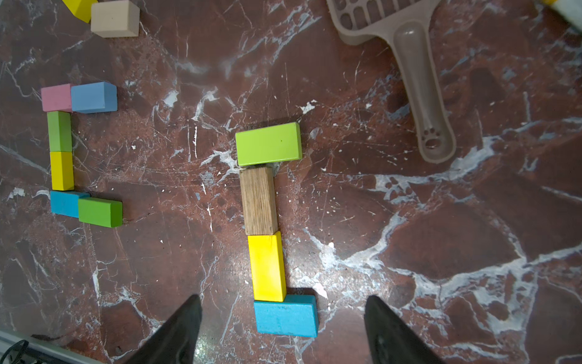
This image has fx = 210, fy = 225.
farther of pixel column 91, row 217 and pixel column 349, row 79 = Pixel column 91, row 217
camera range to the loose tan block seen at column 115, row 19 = 9.0 inches
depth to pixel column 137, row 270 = 10.4 inches
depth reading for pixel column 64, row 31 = 10.7 inches
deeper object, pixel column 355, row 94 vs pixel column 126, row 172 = Pixel column 126, row 172
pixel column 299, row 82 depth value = 7.7 inches
